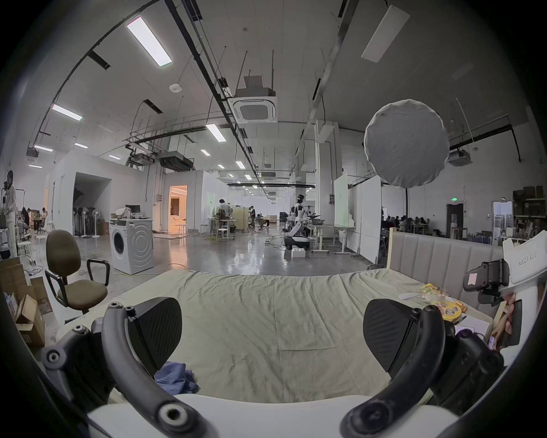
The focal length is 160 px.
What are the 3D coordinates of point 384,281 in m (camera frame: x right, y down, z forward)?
(0.825, 0.460, 0.975)

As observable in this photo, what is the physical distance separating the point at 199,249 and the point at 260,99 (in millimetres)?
4031

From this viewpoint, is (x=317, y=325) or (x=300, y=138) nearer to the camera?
(x=317, y=325)

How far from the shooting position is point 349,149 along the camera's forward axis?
22.815ft

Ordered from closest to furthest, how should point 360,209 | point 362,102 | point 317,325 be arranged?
point 317,325 < point 360,209 < point 362,102

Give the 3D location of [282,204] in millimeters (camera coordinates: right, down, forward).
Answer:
(424, -775, 8306)

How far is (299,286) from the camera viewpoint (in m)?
1.03

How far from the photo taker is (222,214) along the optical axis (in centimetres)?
651.8

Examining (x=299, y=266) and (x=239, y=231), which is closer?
(x=299, y=266)

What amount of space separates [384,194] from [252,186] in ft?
26.19

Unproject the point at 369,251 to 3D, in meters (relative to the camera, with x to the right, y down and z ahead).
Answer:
(2.021, 0.685, 3.033)

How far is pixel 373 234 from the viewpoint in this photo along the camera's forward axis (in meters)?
2.88

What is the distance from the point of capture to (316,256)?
3.79 m

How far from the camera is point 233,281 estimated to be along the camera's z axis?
107.8cm

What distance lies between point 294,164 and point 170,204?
678.6 centimetres

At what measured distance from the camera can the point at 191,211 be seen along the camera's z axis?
274.05 inches

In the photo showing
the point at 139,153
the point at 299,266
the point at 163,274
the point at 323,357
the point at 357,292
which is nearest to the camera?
the point at 323,357

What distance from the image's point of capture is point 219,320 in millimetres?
611

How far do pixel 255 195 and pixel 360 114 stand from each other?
6271mm

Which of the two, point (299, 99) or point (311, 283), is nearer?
point (311, 283)

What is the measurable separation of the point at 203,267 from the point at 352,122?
7.70 metres

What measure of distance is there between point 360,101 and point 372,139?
5.37 meters

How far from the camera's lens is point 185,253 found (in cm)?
369.8
